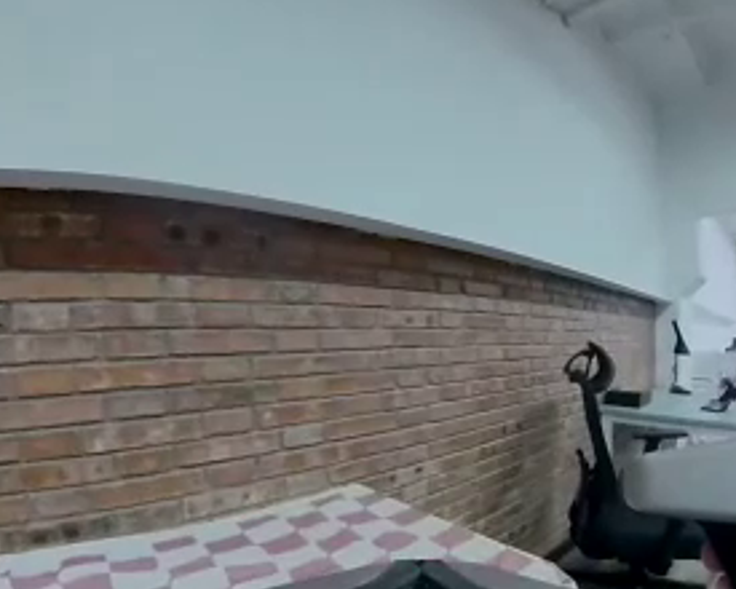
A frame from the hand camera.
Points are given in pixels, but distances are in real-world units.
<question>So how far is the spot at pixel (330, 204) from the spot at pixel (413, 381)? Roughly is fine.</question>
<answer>around 571 mm</answer>
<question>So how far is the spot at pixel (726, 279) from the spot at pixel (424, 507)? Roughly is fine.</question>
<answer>around 4092 mm</answer>
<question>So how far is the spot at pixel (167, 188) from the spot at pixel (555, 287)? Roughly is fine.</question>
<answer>around 1591 mm</answer>
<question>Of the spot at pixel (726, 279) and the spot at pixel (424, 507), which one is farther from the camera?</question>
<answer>the spot at pixel (726, 279)</answer>
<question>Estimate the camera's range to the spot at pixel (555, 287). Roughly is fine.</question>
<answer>around 1735 mm</answer>
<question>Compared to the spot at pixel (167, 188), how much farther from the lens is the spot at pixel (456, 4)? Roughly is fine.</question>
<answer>around 555 mm</answer>
